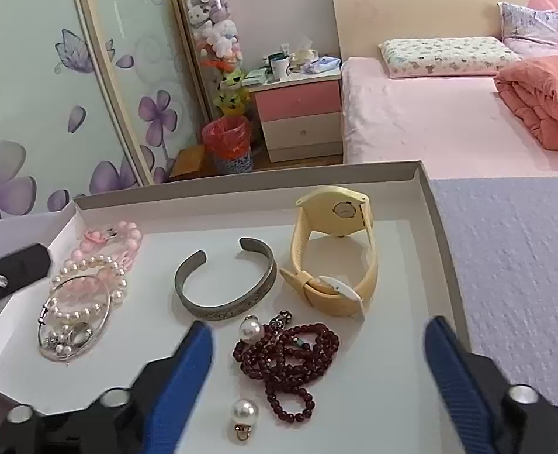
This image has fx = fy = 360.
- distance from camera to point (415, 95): 126.1 cm
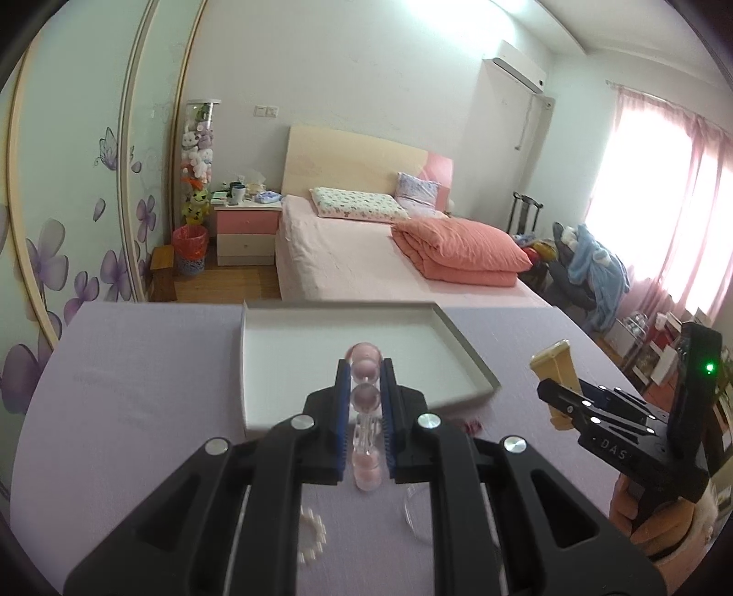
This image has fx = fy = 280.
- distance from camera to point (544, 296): 209.9 cm
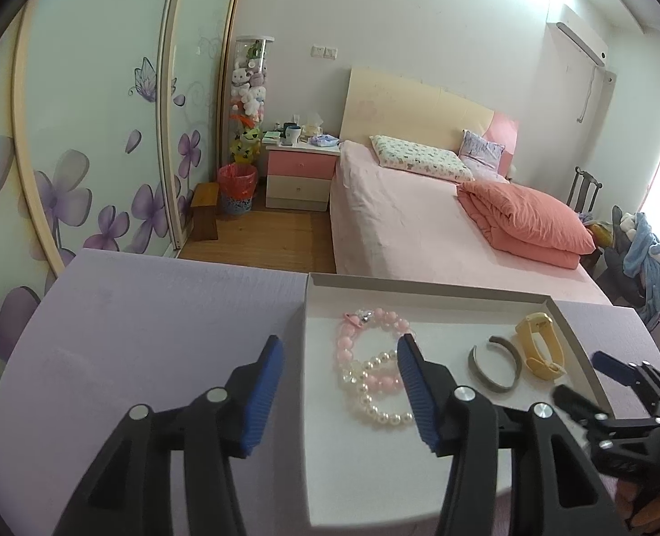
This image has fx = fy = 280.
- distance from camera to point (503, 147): 183.2 cm
